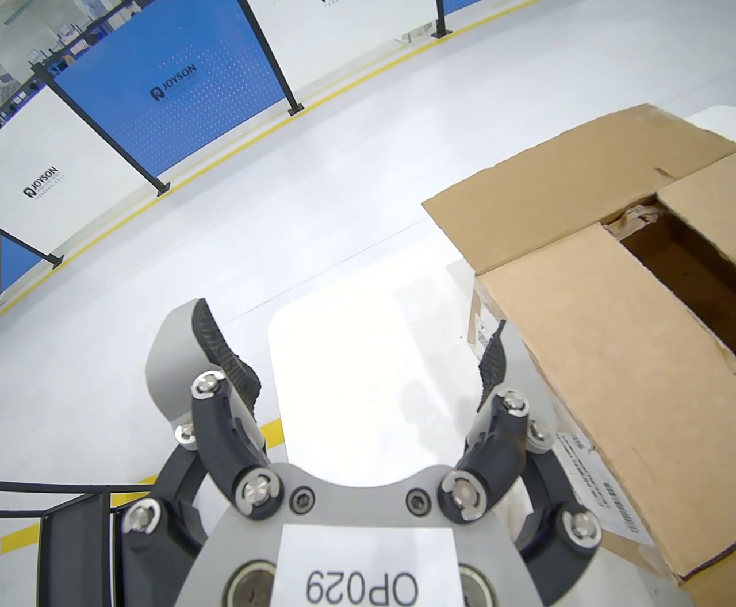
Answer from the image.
In camera coordinates, the surface at <340, 131> has a depth of 1.9 m.
The surface at <216, 204> lies at roughly 2.0 m from the camera.
Out of the surface at <299, 22> and the surface at <615, 344>, the one further from the camera is the surface at <299, 22>.
For the surface at <71, 210> versus the surface at <98, 111>, closer to the camera is the surface at <98, 111>.
The actual distance between the surface at <340, 131> and the surface at <216, 204> is close to 1.0 m.
From where the picture was taken, the surface at <320, 122> is about 2.1 m away.
The 3D distance between the surface at <299, 22> and the surface at <98, 111> comes to 1.6 m.
